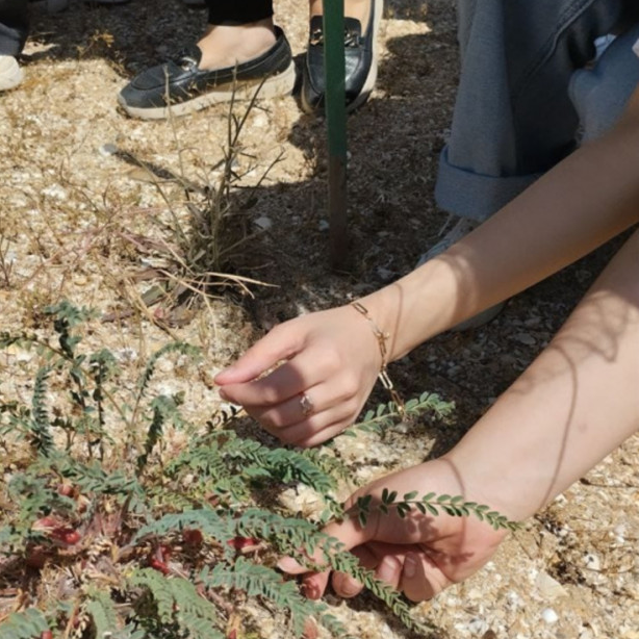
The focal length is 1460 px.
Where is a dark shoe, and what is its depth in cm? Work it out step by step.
Position in the image: (208, 84)
Endpoints: (119, 101), (294, 66)
Size in pixels = √((294 - 119)² + (101 - 66)²) = 178 px
Actual size ≈ 19.3 cm
Depth = focal length · actual size / size in pixels = 1460 · 19.3 / 178 = 158.3 cm
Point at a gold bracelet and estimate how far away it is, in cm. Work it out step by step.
Position in the image: (383, 356)
Endpoints: (360, 300), (403, 417)
Size in pixels = √((403 - 360)² + (417 - 300)²) = 125 px
Actual size ≈ 8.9 cm
Depth = focal length · actual size / size in pixels = 1460 · 8.9 / 125 = 104.0 cm
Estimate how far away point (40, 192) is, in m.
1.455
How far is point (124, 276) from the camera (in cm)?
133.4
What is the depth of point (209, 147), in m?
1.536
